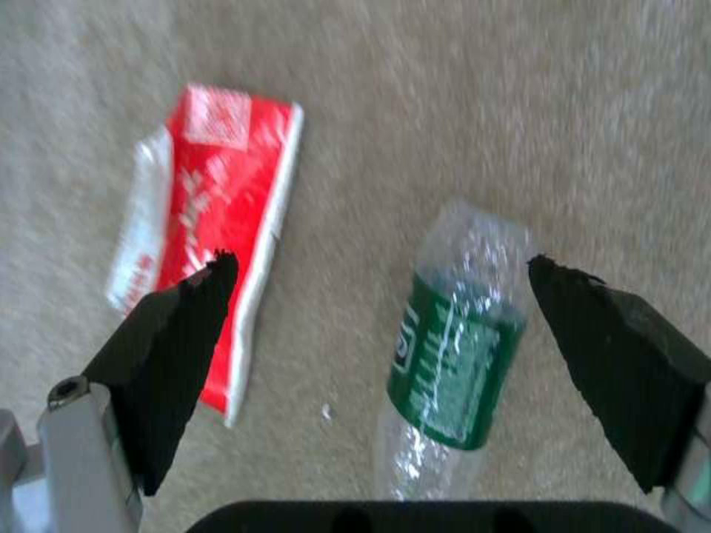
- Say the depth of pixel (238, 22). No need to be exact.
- ~24 centimeters
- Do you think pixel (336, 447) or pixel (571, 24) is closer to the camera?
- pixel (571, 24)
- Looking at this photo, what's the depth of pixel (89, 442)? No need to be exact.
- ~6 centimeters
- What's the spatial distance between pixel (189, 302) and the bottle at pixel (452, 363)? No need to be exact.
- ~12 centimeters
